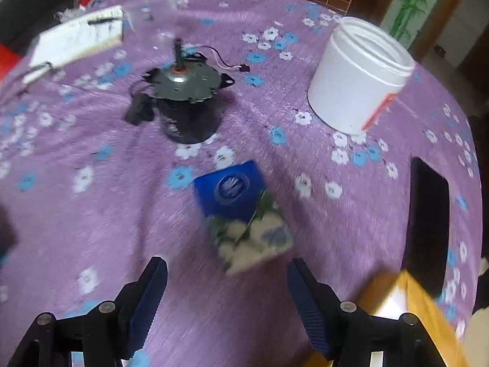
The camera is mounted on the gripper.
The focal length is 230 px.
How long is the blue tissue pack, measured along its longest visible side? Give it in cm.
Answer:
7
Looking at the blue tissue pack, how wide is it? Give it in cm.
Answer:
5
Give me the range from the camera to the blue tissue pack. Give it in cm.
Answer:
16
